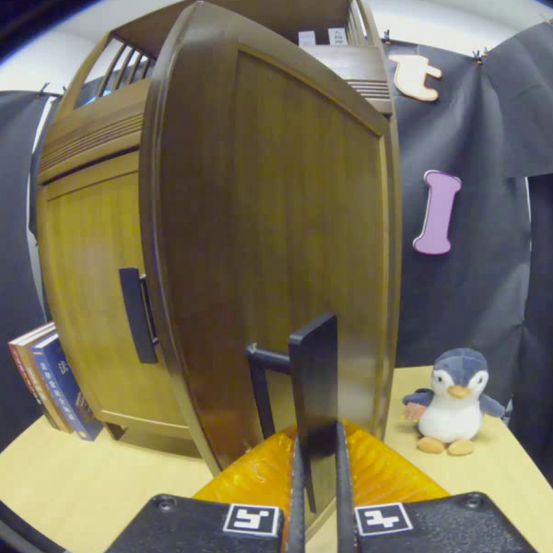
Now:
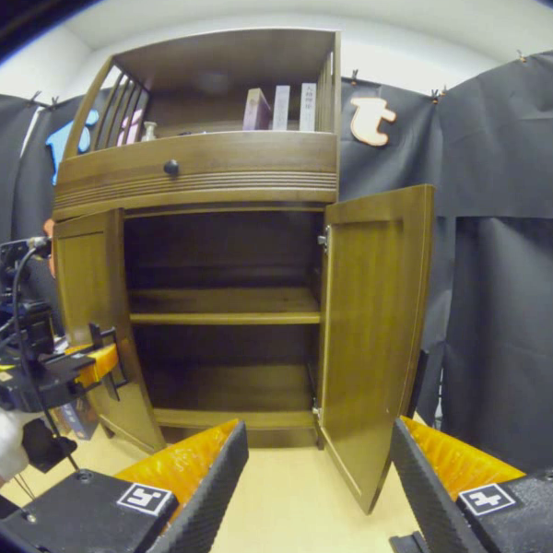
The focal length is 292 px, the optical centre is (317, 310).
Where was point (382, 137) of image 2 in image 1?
[432, 93]
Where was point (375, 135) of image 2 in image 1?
[423, 90]
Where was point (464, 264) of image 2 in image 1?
[543, 232]
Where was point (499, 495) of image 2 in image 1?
on the gripper
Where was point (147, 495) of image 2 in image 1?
on the gripper
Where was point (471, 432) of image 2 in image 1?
out of view
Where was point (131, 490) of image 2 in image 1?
on the gripper
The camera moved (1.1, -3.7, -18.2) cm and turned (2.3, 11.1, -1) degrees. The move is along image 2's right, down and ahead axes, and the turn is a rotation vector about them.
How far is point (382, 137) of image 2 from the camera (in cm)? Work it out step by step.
In image 1: (432, 93)
Lens distortion: too large to triangulate
Depth ~ 94.7 cm
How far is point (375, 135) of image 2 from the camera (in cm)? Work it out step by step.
In image 1: (423, 90)
Lens distortion: too large to triangulate
Depth ~ 93.8 cm
